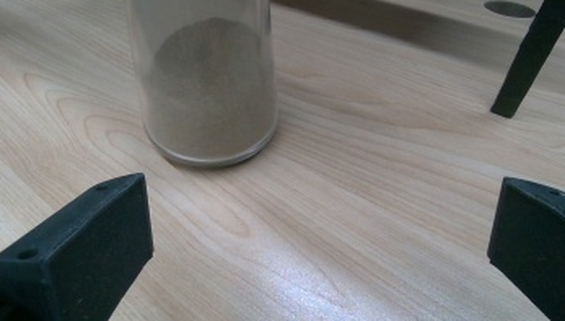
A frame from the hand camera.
If I'm looking through this camera, how far away is pixel (450, 215), in centimetres?
Answer:
12.9 cm
If I'm looking through this camera, how far away is pixel (184, 284), in centimetres?
Answer:
10.8 cm
If I'm looking through this camera, how far away is pixel (515, 320), in centimetres?
Answer:
10.3 cm
If I'm looking through this camera, how far away is pixel (188, 139), in centimetres?
Answer:
13.3 cm
